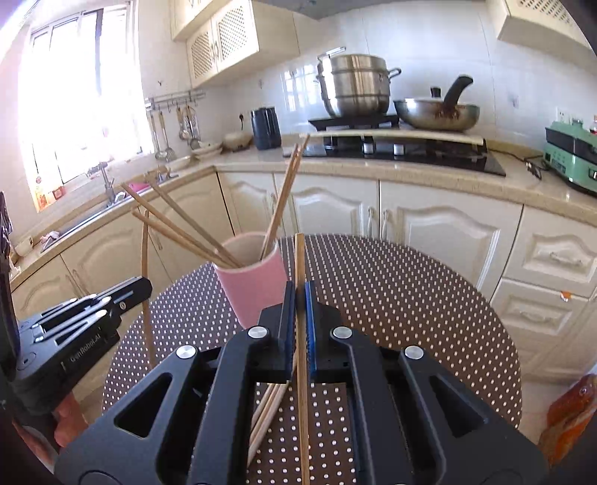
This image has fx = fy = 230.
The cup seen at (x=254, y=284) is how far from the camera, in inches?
About 9.3 inches
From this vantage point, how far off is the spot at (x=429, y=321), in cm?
About 24.5 centimeters
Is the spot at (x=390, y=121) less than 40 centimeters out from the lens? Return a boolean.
False
